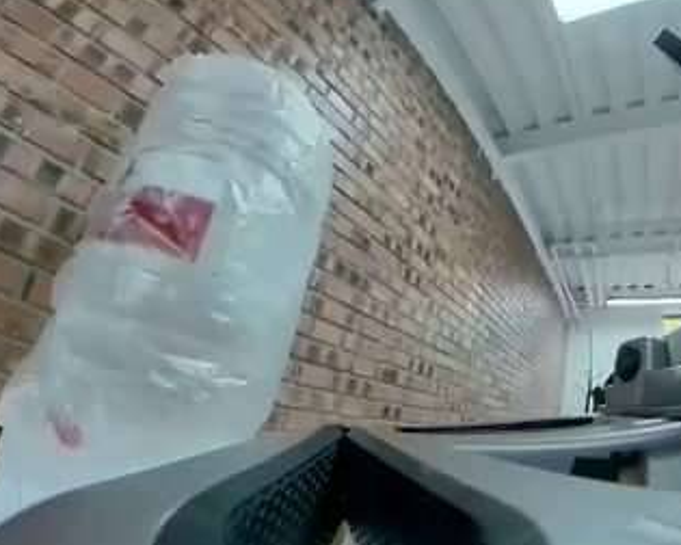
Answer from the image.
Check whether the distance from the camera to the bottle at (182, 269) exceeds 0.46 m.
no
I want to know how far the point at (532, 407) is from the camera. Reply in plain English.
It's 2.562 m away.
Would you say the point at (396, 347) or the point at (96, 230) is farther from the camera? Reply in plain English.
Farther: the point at (396, 347)
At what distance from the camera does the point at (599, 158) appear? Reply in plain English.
Close to 2.051 m.
